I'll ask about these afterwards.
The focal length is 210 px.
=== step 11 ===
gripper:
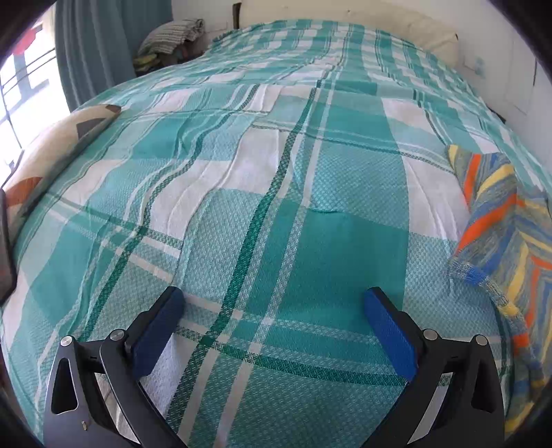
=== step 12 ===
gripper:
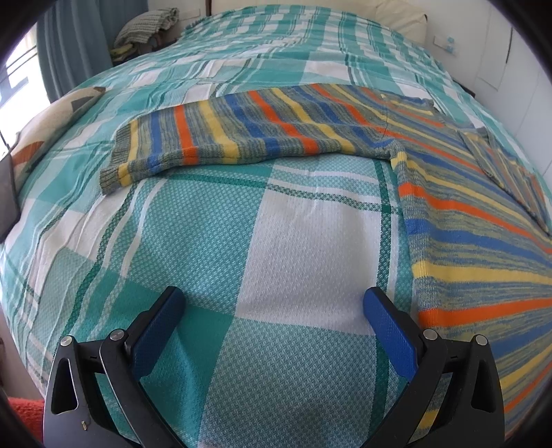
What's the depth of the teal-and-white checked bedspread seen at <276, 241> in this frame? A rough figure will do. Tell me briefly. Approximately 11 centimeters.
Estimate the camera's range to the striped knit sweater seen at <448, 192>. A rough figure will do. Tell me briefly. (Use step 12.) 12 centimeters.
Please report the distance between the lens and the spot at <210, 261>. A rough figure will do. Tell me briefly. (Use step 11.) About 10 centimeters from the camera.
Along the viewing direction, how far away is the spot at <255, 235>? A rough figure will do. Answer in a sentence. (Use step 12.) I'd say 11 centimeters.
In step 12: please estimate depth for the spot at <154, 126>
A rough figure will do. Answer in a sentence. It's roughly 17 centimeters from the lens.
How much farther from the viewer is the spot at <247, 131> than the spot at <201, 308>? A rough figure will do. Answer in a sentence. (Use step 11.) Depth difference is 8 centimeters.
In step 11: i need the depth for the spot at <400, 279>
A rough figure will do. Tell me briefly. 9 centimeters or so.
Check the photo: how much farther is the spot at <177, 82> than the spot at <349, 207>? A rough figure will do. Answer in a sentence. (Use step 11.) The spot at <177, 82> sits 26 centimeters further back.
